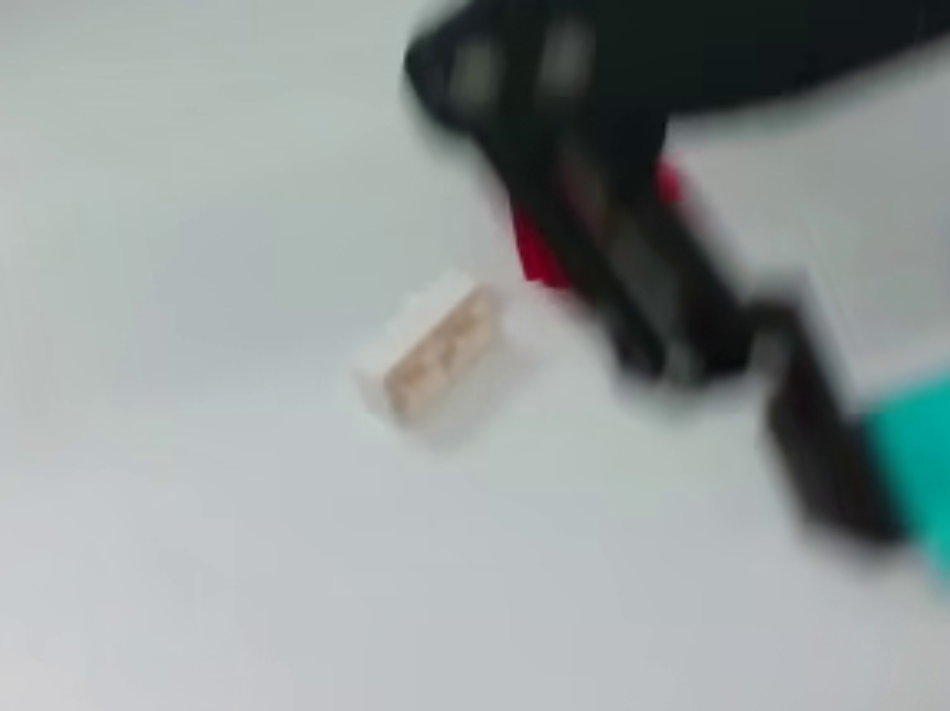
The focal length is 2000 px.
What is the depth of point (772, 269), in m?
0.406
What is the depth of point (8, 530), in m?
0.409
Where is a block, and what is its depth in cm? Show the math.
Position in the image: (438, 332)
Opposite edges: (373, 406), (481, 290)
Size in the image = √((481 - 373)² + (406 - 290)²) = 158 px
Physical size ≈ 3.2 cm
Distance = focal length × physical size / size in the image = 2000 × 3.2 / 158 = 40.5 cm
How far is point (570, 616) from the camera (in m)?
0.356
